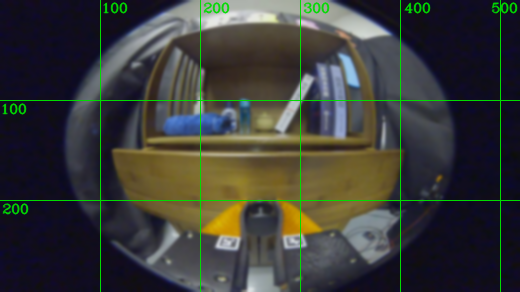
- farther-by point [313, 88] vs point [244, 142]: 15 cm
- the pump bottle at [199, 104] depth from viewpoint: 45 cm
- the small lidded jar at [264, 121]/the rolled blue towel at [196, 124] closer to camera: the rolled blue towel
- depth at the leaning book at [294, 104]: 38 cm
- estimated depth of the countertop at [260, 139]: 24 cm
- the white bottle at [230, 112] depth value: 49 cm
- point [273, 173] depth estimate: 15 cm
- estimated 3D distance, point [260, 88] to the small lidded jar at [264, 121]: 22 cm
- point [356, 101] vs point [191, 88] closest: point [191, 88]
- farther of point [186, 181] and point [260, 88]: point [260, 88]
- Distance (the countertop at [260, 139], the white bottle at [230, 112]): 32 cm
